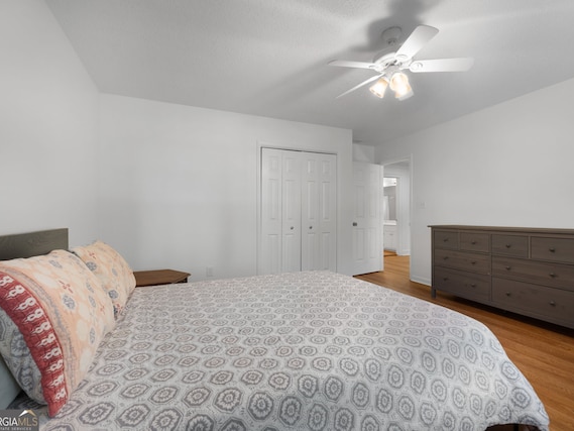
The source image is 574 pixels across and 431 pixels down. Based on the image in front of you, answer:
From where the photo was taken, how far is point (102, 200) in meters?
2.98

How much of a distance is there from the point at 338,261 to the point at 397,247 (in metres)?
3.64

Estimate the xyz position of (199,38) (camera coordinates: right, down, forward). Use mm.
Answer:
(-651, -1324, 2016)

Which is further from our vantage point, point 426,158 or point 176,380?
point 426,158

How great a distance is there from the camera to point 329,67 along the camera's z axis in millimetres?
2347

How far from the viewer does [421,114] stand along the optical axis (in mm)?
3424

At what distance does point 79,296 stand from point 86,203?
1930mm

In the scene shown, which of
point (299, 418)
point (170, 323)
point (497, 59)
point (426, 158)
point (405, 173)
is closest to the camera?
point (299, 418)

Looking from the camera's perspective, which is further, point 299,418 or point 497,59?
point 497,59

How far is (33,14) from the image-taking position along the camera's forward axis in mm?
1556

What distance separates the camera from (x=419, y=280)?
165 inches

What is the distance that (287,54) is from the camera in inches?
85.4

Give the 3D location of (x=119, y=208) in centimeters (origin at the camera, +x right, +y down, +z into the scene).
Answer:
(-187, -8, 305)

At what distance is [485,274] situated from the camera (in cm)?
285

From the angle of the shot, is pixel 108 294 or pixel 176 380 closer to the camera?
pixel 176 380

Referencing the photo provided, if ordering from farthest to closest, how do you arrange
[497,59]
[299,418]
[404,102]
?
[404,102], [497,59], [299,418]

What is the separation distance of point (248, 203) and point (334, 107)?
1.65 m

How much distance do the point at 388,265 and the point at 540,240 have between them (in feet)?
10.8

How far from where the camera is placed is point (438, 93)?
9.16 ft

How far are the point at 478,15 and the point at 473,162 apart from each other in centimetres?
219

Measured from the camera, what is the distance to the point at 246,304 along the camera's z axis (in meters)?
1.51

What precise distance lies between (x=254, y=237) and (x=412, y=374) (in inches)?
113

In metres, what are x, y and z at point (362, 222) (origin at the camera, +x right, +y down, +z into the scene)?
(1.37, 0.13, 4.69)
